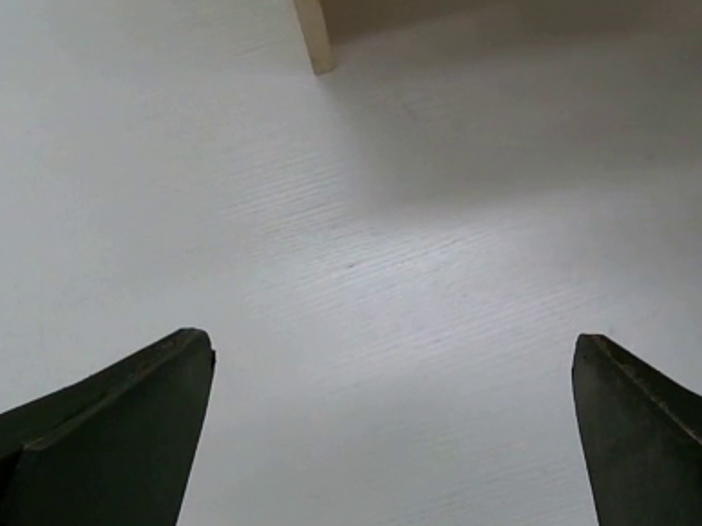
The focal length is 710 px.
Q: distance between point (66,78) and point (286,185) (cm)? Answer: Somewhere around 17.1 cm.
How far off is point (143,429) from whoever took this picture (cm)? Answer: Around 11.9 cm.
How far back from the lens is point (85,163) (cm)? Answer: 49.2 cm from the camera.
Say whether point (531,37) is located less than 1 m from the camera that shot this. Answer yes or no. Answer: yes
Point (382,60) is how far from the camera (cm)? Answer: 48.7 cm from the camera.
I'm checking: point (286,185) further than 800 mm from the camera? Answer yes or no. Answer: no
